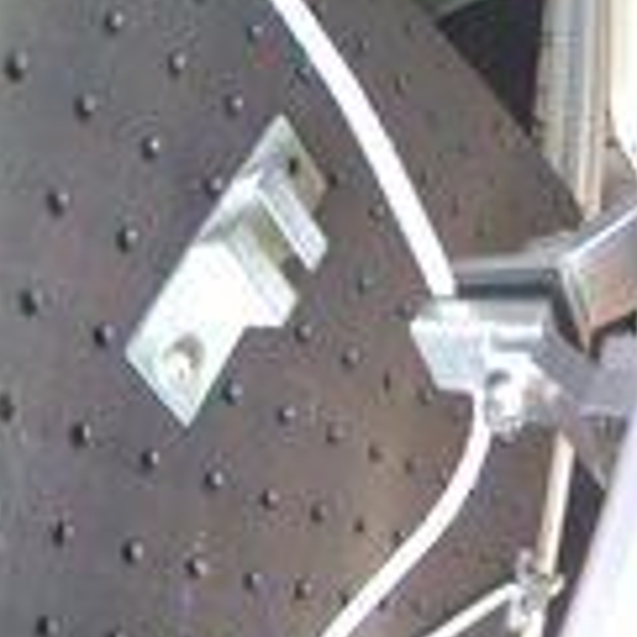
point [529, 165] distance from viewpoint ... 312 millimeters
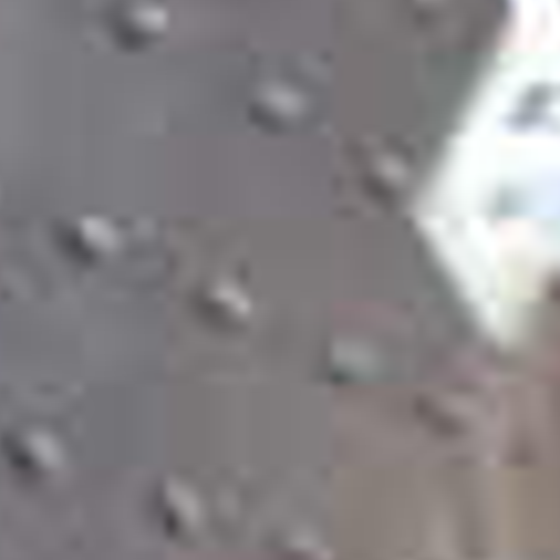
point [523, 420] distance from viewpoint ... 205 millimeters
